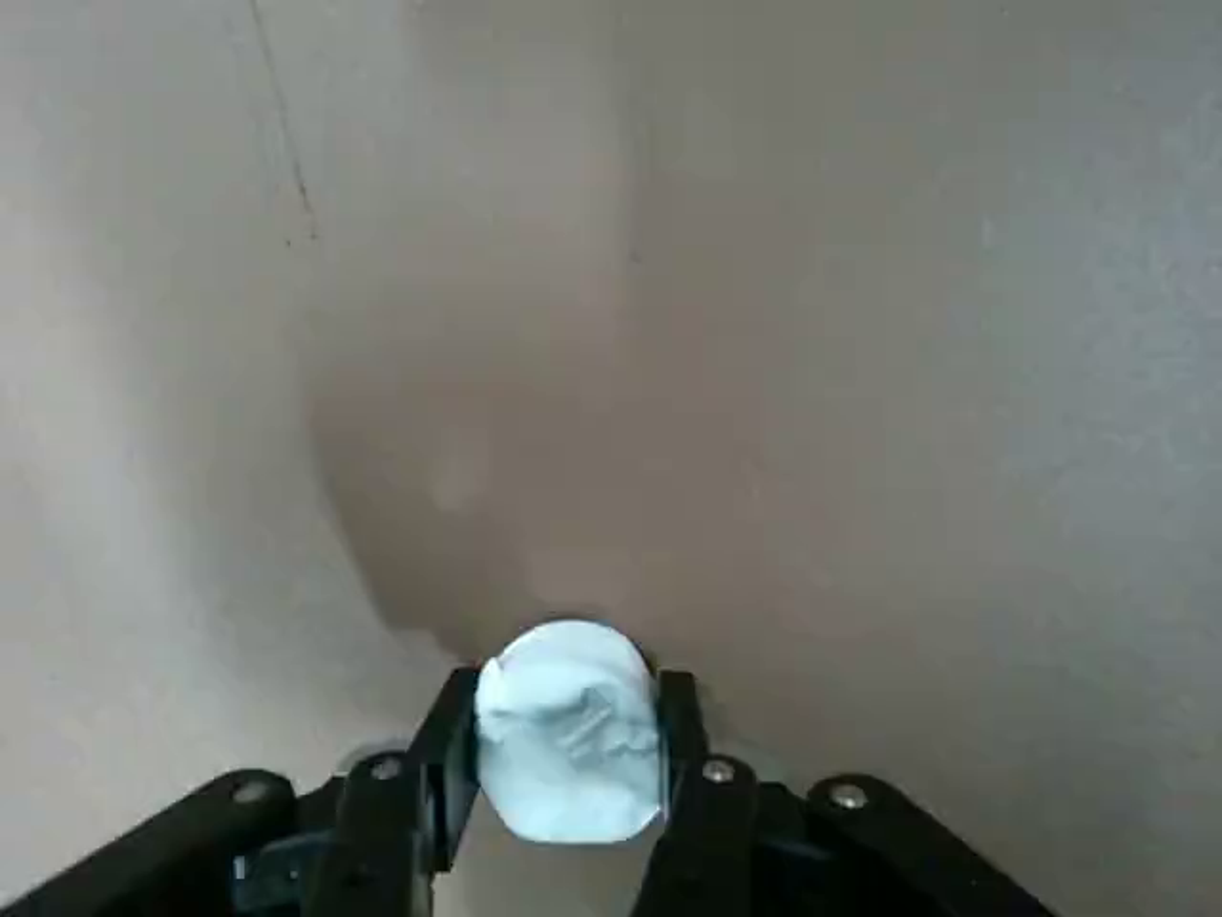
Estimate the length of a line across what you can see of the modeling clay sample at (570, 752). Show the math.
Physical span: about 4.3 cm
Edges: (566, 619), (573, 843)
Span in pixels = sqrt((573 - 566)^2 + (843 - 619)^2) = 224 px
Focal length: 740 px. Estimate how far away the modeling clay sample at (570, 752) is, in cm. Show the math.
Distance = focal length * physical span / span in pixels = 740 * 4.3 / 224 = 14.2 cm
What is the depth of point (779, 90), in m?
0.124
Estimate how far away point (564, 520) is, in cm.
14.7
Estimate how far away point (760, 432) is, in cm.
14.2
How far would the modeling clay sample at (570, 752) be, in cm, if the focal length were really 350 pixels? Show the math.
Distance = focal length * physical span / span in pixels = 350 * 4.3 / 224 = 6.7 cm
